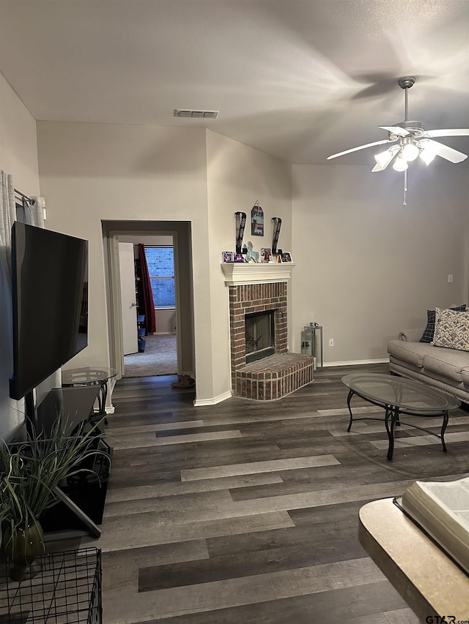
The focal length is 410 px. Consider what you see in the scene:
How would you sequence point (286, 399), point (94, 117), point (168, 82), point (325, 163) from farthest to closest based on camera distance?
1. point (325, 163)
2. point (286, 399)
3. point (94, 117)
4. point (168, 82)

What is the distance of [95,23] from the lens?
2.23 m

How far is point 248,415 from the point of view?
13.0ft

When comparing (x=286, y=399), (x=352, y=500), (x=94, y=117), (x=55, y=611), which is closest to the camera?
(x=55, y=611)

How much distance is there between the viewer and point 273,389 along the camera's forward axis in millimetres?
4355

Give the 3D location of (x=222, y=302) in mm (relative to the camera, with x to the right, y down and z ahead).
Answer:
(-129, -102, 4391)

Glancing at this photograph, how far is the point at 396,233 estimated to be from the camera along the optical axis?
18.9ft

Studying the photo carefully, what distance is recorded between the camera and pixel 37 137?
3713 millimetres

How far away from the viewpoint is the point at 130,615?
5.60 ft

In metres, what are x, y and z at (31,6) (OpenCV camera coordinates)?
(-1.03, -1.55, 2.08)

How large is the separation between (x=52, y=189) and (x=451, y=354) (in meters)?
4.25

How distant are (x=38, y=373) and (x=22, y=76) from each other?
208cm

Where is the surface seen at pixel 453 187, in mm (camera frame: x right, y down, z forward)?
(3110, -1765, 5828)

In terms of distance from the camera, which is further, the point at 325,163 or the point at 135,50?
the point at 325,163

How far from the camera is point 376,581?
1868mm

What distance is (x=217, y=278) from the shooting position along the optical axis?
4293 mm

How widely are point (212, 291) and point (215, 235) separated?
0.58 m

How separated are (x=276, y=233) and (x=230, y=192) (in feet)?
2.97

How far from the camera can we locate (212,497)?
8.45 feet

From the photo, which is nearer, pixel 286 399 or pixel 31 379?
pixel 31 379

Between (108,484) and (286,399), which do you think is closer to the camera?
(108,484)

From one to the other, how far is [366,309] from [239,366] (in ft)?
7.45

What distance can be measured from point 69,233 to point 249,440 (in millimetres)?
2506
